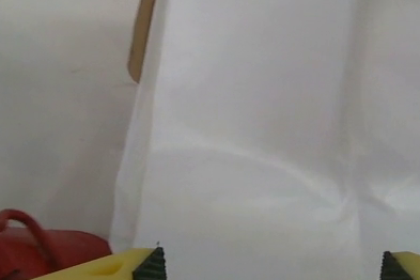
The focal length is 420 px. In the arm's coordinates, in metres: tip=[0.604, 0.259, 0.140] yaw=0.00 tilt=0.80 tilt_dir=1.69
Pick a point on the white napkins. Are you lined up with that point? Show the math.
White napkins: pixel (355, 131)
Spot straight below the gripper: (293, 265)
Gap right in the picture ≈ 0.026 m
Gap up in the picture ≈ 0.053 m
Picture right, in the arm's axes = (cos(yaw), sin(yaw)) = (cos(0.00), sin(0.00)) = (1.000, 0.000)
Picture up, in the arm's axes = (-sin(yaw), cos(yaw)) = (0.000, 1.000)
Move = gap right * picture right + gap up * picture up = 0.026 * (1.000, 0.000) + 0.053 * (0.000, 1.000) = (0.026, 0.053) m
New position = tip + move = (0.604, 0.259) + (0.026, 0.053) = (0.630, 0.312) m
Length of the move = sqrt(0.026^2 + 0.053^2) = 0.059 m
Lined up (within 0.02 m)? 0.059 >= 0.02, so no
